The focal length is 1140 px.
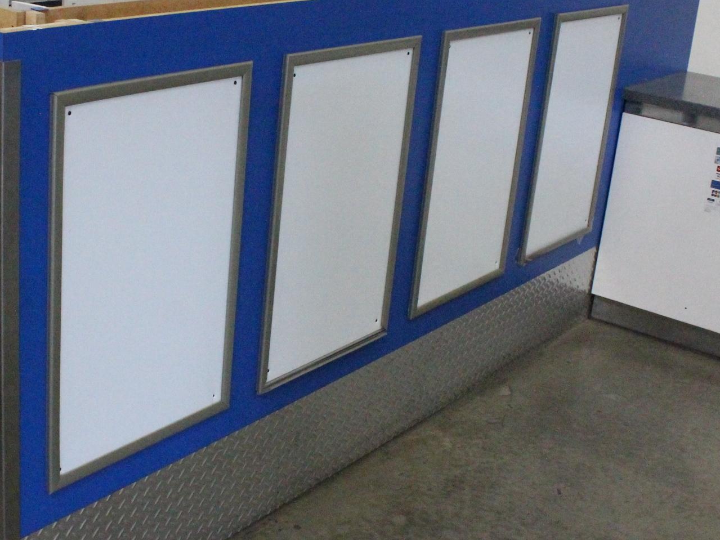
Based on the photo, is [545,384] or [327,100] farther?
[545,384]

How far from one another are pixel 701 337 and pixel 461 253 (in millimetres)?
1048

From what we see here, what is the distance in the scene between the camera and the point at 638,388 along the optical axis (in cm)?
329

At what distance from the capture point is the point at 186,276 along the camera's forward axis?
6.65 feet

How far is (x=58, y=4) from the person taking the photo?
4.10m

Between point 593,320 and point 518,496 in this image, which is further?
point 593,320

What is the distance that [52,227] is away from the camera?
5.61 ft

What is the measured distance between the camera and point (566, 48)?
10.1ft

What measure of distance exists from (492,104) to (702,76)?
1.34 m

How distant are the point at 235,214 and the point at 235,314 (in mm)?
207

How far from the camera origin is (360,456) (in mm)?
2747

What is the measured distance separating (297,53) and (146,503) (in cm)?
88

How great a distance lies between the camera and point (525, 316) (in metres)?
3.37

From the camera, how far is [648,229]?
141 inches

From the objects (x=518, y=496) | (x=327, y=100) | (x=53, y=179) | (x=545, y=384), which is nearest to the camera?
(x=53, y=179)

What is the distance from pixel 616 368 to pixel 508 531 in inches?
40.5

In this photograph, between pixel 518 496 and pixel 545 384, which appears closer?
pixel 518 496

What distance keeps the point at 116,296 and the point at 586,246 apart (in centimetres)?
204

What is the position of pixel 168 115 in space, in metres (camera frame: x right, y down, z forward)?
(-0.32, -0.26, 1.87)

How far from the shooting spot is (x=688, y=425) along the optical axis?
3106 millimetres

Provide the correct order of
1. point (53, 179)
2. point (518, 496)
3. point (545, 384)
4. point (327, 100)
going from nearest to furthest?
point (53, 179)
point (327, 100)
point (518, 496)
point (545, 384)

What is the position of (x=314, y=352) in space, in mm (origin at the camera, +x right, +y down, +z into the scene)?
(-98, 176, 2447)

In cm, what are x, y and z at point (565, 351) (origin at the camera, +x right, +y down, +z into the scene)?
(61, 24, 350)
